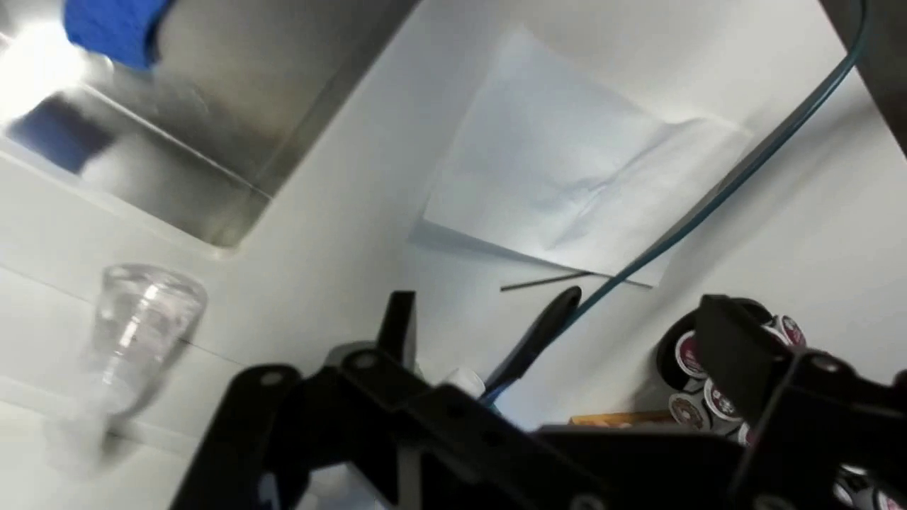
### Tell me if the white paper towel would slide into a 30 centimeters opening without touching the sides. Answer yes or no.
Yes

### Please tell me the depth of the white paper towel as seen from the camera. Use cm.
47.3 centimeters

